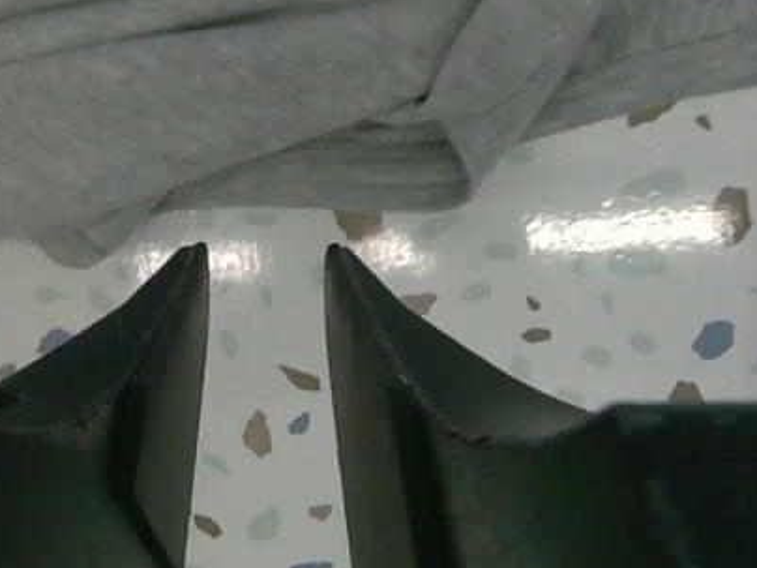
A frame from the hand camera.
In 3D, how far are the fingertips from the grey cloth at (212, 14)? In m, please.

About 0.096m.

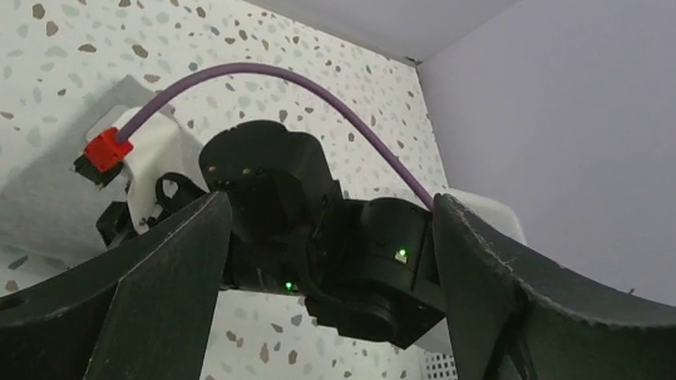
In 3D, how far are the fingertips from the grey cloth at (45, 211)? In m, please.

About 0.417m.

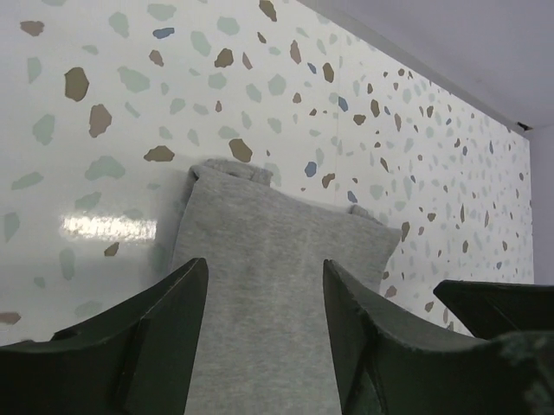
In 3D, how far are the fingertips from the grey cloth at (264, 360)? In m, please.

About 0.122m.

